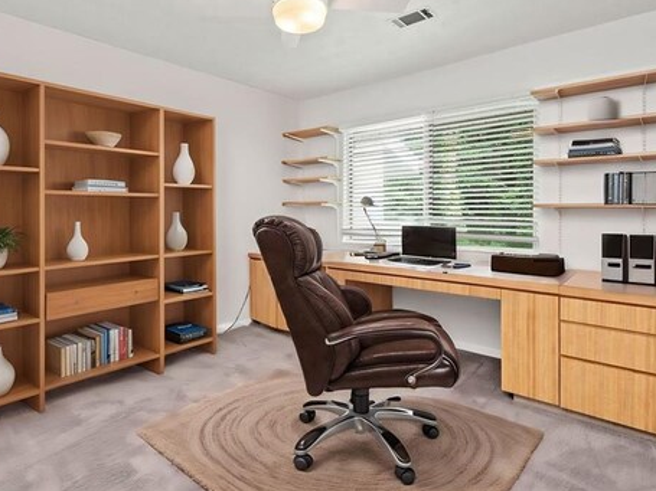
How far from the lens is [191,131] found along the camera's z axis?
3581 mm

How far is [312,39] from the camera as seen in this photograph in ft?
10.1

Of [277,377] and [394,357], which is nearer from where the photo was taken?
[394,357]

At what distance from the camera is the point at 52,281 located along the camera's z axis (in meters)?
2.86

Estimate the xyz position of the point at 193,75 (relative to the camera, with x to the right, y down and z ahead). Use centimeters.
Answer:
(-124, -157, 374)

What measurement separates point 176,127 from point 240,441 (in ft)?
8.55

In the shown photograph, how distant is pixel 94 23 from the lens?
2744 mm

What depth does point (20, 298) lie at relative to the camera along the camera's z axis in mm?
2710

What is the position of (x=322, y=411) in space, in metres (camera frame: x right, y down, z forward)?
(-0.04, 0.98, 2.54)

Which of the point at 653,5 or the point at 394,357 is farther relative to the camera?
the point at 653,5

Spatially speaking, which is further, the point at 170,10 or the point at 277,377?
the point at 277,377

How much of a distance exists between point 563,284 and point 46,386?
3.19 metres

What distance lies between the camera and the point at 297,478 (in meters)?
1.93

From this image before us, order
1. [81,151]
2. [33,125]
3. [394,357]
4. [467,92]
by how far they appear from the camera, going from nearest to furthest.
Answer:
[394,357]
[33,125]
[81,151]
[467,92]

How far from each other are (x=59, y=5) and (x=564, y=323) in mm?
3619

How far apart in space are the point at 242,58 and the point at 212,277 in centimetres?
186

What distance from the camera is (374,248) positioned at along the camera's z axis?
13.2 ft

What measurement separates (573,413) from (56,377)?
3177 mm

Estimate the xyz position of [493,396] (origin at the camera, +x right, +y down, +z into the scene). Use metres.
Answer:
(1.07, 0.98, 2.85)

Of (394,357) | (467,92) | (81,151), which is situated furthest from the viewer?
(467,92)

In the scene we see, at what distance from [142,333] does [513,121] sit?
3.41m

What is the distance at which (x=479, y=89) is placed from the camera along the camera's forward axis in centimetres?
354

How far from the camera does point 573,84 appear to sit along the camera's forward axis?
288 centimetres
